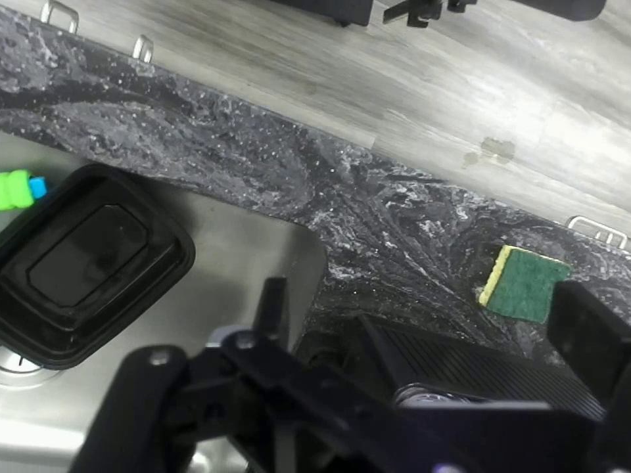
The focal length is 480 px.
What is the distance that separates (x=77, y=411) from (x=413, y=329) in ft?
1.430

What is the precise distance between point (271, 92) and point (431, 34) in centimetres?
44.9

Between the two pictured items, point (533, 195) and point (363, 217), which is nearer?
point (363, 217)

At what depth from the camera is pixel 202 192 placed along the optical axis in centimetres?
41.0

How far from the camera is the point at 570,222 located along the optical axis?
60.11 inches

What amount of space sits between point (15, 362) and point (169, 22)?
837 millimetres

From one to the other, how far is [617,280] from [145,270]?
55.0cm

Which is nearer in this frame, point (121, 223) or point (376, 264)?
point (376, 264)

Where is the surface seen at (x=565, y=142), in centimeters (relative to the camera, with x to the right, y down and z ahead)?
(75.9, -28.6, 144.0)

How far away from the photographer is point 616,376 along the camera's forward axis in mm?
125

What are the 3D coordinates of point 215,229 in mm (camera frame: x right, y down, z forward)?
(-116, -8, 565)

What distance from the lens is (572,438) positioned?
0.282ft

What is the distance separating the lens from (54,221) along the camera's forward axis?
1.721 ft

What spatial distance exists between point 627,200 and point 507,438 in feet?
5.828

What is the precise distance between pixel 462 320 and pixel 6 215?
1.619ft

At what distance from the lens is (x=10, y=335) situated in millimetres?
512

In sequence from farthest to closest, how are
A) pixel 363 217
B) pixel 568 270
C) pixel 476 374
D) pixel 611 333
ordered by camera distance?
pixel 568 270 > pixel 363 217 > pixel 476 374 > pixel 611 333

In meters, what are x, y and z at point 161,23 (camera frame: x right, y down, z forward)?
(-0.350, -0.486, 1.117)

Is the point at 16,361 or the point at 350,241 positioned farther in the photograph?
the point at 16,361

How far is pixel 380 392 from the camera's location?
1.139 feet

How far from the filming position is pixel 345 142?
0.424 metres

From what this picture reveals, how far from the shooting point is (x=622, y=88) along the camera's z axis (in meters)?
1.432

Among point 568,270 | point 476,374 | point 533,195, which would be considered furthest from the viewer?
point 533,195
